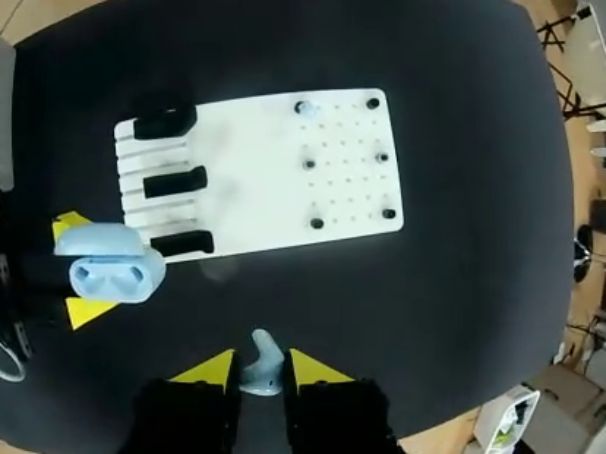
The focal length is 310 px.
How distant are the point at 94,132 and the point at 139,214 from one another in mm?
114

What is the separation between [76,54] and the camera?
0.262 meters

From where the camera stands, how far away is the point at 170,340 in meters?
0.309

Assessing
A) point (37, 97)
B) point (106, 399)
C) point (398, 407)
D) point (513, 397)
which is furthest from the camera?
point (513, 397)

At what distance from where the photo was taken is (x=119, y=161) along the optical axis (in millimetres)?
279

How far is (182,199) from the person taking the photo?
294mm

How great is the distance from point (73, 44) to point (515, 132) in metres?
0.609

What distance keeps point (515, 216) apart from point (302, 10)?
0.389 metres

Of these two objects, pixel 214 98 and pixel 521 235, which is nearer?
pixel 214 98

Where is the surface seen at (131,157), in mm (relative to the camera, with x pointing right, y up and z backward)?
(-176, 75, -281)

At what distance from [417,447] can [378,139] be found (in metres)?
1.584

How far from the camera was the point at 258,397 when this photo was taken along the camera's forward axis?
0.335 meters

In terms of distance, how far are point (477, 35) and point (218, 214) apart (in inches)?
17.35

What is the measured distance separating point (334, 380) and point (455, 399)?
17.15 inches

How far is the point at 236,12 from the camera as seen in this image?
29.0 centimetres

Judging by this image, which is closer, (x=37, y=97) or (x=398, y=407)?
(x=37, y=97)

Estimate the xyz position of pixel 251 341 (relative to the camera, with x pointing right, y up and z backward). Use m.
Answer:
(-0.057, -0.128, -0.326)

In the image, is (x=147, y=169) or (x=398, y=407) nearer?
(x=147, y=169)

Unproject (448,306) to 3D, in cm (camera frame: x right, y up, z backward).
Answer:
(19.1, -10.0, -36.2)

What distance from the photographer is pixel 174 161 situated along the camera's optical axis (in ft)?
0.950

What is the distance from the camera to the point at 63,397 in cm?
28.8

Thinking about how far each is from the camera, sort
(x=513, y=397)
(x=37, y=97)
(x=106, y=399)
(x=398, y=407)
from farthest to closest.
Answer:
(x=513, y=397), (x=398, y=407), (x=106, y=399), (x=37, y=97)

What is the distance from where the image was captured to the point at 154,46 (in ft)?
0.918
